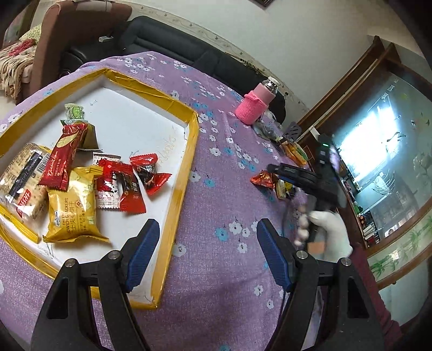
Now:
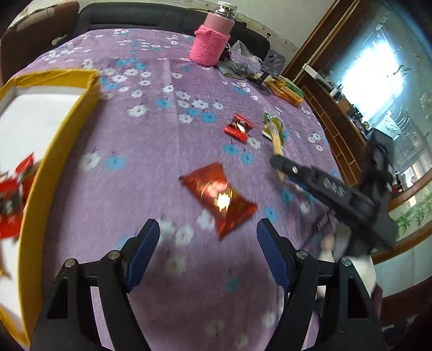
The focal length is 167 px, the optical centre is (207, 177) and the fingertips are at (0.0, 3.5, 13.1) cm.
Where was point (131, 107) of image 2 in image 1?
[211, 147]
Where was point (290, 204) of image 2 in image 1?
[292, 231]
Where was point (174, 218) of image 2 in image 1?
[241, 223]
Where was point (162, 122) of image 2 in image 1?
[229, 164]
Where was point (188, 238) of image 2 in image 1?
[247, 234]
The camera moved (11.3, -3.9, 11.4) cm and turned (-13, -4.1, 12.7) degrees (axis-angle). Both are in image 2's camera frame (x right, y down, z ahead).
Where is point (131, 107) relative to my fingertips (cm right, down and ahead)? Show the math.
Same point in image 1: (211, 147)
Lens distortion: too large to triangulate
Estimated depth ≈ 19.7 cm
Right of the camera ≈ -10.4 cm
Down from the camera ≈ -9.5 cm
Offset = (right, down, depth) - fingertips = (-10.4, -9.5, 19.7) - (0.0, 3.5, 13.1) = (-10.4, -13.0, 6.6) cm
Between the fingers? no
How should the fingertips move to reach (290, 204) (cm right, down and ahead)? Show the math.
Same point in image 1: (292, 231)
Lens distortion: too large to triangulate
Estimated depth ≈ 21.8 cm
Right of the camera ≈ 12.0 cm
Down from the camera ≈ 4.0 cm
Offset = (right, down, depth) - fingertips = (12.0, 4.0, 21.8) - (0.0, 3.5, 13.1) = (12.0, 0.5, 8.7) cm
Between the fingers? no
